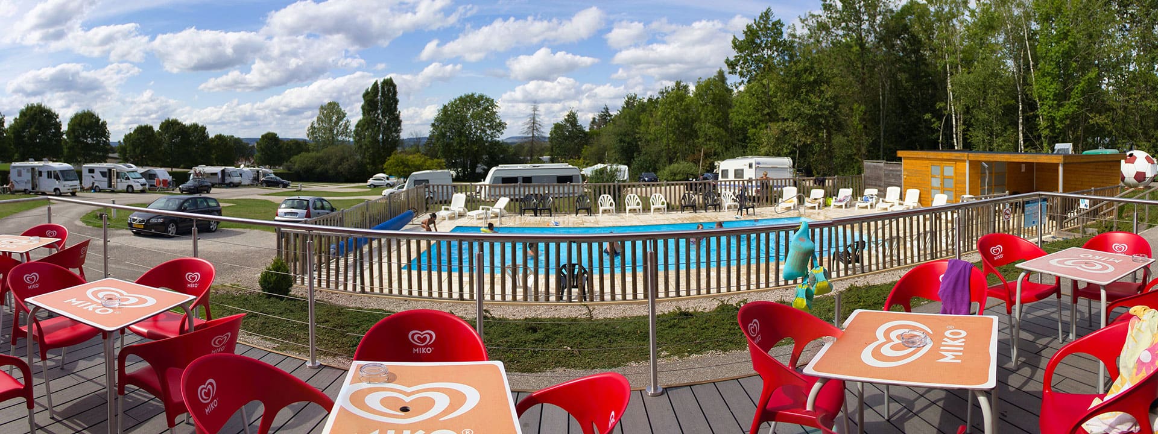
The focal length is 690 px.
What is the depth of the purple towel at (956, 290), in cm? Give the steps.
Edges: (957, 259), (953, 314)
Real span ≈ 28.5 cm
Apparent span = √((957 - 953)² + (314 - 259)²) = 55 px
Distance from the camera = focal length · real span / apparent span = 690 · 28.5 / 55 = 357.5 cm
